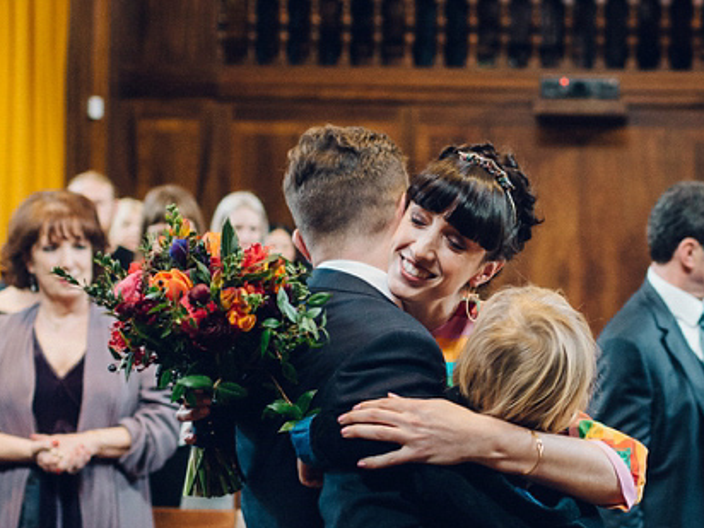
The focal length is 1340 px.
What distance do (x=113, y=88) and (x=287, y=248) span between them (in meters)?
4.79

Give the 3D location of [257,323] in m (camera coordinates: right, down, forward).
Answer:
(-0.11, 0.07, 1.64)

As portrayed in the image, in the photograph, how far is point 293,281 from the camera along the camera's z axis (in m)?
1.67

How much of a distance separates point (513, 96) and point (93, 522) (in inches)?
243

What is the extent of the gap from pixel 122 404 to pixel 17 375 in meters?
0.24

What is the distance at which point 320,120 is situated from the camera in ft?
29.8

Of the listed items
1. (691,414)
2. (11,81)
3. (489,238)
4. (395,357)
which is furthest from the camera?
(11,81)

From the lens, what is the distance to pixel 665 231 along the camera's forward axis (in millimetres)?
2847

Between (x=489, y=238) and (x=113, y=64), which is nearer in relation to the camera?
(x=489, y=238)

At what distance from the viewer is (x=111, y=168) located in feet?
30.4

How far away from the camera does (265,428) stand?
174 centimetres

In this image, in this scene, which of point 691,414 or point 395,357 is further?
point 691,414

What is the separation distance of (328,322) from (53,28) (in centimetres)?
741

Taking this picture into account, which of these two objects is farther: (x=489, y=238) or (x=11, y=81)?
(x=11, y=81)

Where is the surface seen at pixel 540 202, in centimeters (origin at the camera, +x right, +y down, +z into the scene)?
(127, -41, 894)

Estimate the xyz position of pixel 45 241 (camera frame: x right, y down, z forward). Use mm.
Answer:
(-700, -50, 3169)

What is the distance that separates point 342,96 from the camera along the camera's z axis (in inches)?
352

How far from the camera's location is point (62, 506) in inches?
123

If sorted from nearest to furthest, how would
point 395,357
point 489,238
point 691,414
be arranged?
point 395,357 → point 489,238 → point 691,414

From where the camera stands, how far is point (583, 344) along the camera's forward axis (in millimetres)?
1683

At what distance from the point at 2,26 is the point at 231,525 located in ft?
17.3

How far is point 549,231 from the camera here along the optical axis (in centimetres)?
888

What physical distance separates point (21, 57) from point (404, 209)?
21.9 feet
